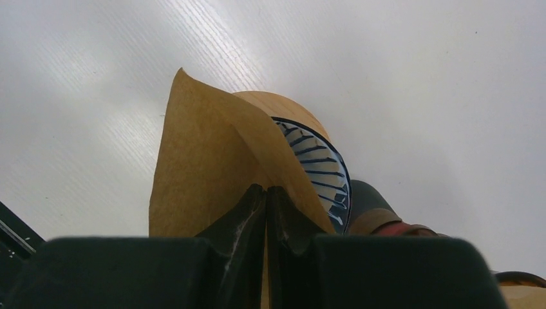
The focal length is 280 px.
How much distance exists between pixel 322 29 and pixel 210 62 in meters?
0.131

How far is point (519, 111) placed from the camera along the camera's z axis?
0.378 metres

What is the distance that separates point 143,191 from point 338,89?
0.258m

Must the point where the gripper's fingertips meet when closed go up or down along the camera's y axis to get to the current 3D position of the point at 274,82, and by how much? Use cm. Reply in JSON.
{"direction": "up", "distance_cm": 9.9}

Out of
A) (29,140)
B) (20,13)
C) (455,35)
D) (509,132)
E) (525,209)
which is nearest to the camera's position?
(20,13)

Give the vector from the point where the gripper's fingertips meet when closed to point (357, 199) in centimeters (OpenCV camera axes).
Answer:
(10.0, 3.4, 16.3)

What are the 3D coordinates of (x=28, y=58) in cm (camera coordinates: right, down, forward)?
(-24.2, -9.4, 27.4)

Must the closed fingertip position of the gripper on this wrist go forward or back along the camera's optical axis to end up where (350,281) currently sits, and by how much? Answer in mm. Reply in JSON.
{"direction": "back", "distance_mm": 119}

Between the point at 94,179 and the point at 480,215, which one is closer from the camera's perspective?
the point at 94,179

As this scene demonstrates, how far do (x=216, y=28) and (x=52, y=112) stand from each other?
19.3 centimetres

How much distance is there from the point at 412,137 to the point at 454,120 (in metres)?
0.063

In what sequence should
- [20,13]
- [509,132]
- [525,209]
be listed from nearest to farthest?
1. [20,13]
2. [509,132]
3. [525,209]

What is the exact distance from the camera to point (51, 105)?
28.6 cm

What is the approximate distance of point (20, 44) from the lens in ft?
0.889

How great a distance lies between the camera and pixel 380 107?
34.4 cm

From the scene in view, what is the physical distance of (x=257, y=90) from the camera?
1.048ft

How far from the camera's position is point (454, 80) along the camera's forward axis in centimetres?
35.3

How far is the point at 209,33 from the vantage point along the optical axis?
297 millimetres

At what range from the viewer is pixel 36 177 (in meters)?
0.298

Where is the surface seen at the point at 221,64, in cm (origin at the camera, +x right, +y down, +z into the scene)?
(-5.4, -9.7, 30.5)

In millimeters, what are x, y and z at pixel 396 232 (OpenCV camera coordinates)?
(106, 67, 234)

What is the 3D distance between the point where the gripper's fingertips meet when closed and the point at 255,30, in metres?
0.217

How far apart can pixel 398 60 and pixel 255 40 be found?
0.575ft

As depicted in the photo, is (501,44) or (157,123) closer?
(157,123)

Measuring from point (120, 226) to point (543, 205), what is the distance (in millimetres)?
597

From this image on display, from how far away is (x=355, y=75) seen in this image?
0.331 meters
